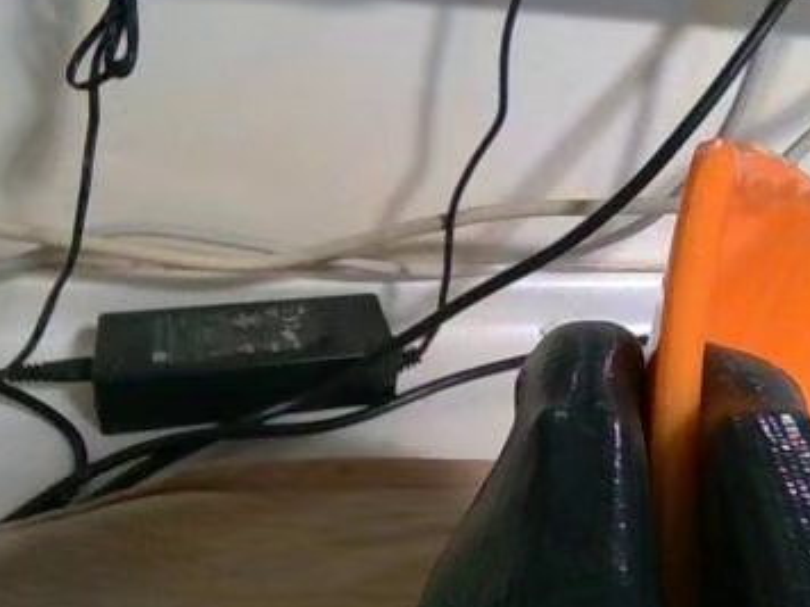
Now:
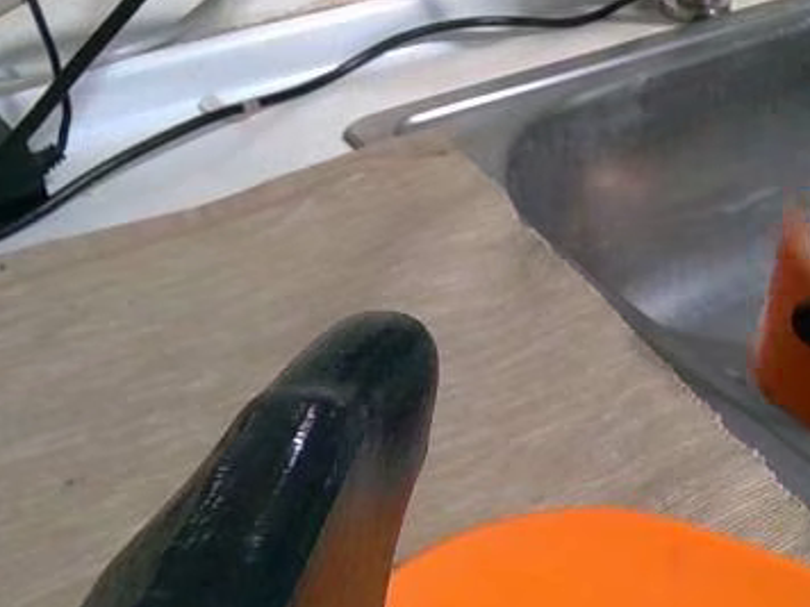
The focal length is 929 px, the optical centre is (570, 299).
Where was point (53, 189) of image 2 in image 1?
[401, 389]
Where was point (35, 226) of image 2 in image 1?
[381, 420]
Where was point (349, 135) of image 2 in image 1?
hidden
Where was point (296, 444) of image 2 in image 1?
on the gripper
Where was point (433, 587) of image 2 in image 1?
out of view
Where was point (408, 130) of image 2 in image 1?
hidden
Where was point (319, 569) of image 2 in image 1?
on the gripper
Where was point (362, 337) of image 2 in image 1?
on the gripper
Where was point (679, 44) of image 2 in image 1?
out of view
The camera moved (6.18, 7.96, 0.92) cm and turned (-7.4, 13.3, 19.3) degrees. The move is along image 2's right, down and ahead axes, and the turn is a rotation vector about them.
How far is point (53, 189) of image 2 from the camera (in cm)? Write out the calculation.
Same point in image 1: (401, 389)
Lens distortion: small
With the camera's turn undone = (401, 389) rotated by (7.4, -13.3, -19.3) degrees = (193, 364)
Disparity in y = 364 - 189 = 175 px
Pixels from centre = 364 - 299 = 65 px
Depth = (focal length * move down - pixels from centre * move ahead) / disparity = (929 * 7.96 - 65 * 0.92) / 175 = (7394.84 - 59.8) / 175 = 7335.04 / 175 = 41.9 cm
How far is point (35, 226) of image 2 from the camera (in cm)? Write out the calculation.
Same point in image 1: (381, 420)
Lens distortion: small
With the camera's turn undone = (381, 420) rotated by (7.4, -13.3, -19.3) degrees = (184, 402)
Disparity in y = 402 - 226 = 176 px
Pixels from centre = 402 - 299 = 103 px
Depth = (focal length * move down - pixels from centre * move ahead) / disparity = (929 * 7.96 - 103 * 0.92) / 176 = (7394.84 - 94.76) / 176 = 7300.08 / 176 = 41.5 cm
